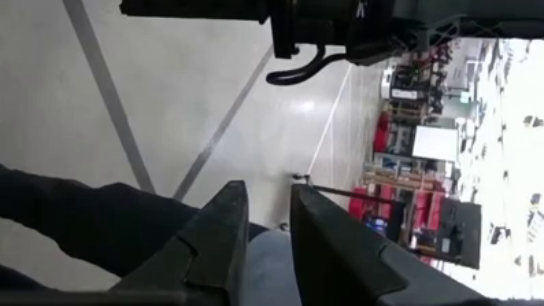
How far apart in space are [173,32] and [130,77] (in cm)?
32.8

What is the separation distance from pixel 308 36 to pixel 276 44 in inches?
1.58

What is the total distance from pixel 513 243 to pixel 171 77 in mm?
4324

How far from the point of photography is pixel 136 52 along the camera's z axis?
1593mm

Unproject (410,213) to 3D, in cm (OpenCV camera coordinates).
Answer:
(130.7, 56.8, 439.2)

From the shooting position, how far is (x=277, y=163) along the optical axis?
10.652ft

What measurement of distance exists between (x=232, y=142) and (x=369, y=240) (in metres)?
2.429

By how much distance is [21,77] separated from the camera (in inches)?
45.14

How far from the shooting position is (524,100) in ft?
16.772

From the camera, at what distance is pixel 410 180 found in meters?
5.579

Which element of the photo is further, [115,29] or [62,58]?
[115,29]

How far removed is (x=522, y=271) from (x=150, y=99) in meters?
4.454

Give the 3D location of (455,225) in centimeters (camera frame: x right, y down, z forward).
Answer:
(154.5, 60.9, 393.4)

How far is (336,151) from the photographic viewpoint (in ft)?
16.450

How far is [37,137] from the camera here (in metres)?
1.229

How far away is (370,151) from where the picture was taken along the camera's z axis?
19.296 feet

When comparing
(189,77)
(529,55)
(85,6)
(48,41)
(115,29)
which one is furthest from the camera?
(529,55)

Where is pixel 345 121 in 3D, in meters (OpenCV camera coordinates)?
(0.838, -0.369, 5.185)

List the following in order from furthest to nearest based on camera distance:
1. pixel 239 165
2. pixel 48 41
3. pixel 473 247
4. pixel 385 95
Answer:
pixel 385 95
pixel 473 247
pixel 239 165
pixel 48 41

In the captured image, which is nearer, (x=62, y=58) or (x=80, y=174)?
(x=62, y=58)

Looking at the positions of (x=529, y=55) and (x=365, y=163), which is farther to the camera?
(x=365, y=163)

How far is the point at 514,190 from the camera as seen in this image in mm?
4951

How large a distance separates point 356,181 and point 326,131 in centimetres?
170.0
